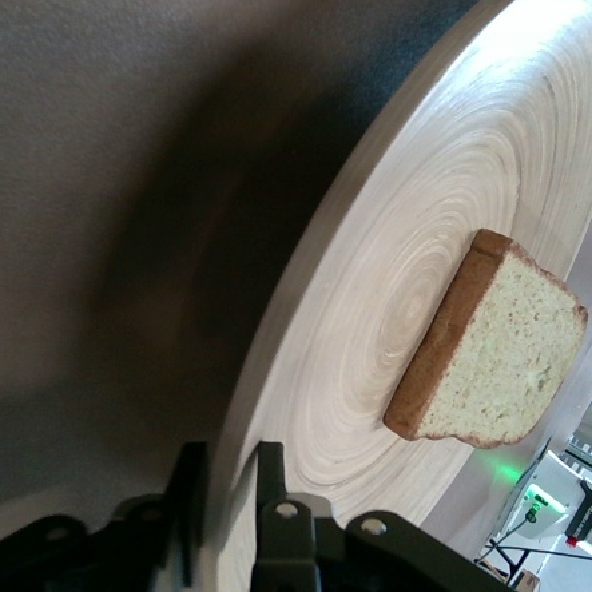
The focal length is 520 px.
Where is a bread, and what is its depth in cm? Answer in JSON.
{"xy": [496, 350], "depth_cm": 27.8}
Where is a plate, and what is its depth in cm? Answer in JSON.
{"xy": [437, 258], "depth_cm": 23.3}
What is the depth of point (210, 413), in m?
0.187
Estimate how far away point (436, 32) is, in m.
0.189
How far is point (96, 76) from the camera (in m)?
0.106
